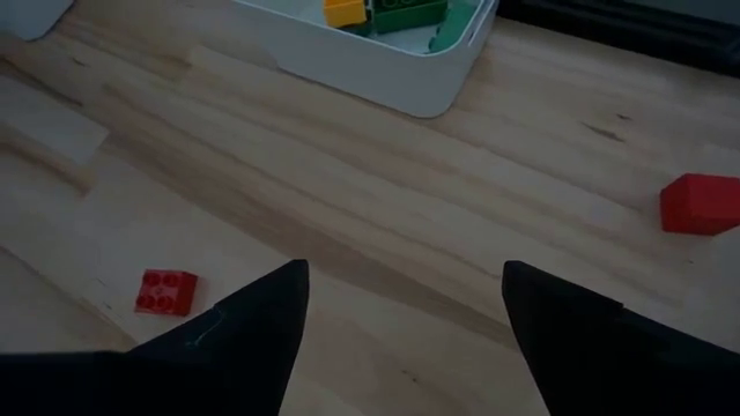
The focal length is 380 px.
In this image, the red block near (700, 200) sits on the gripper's right.
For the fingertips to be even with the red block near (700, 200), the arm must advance 122 mm.
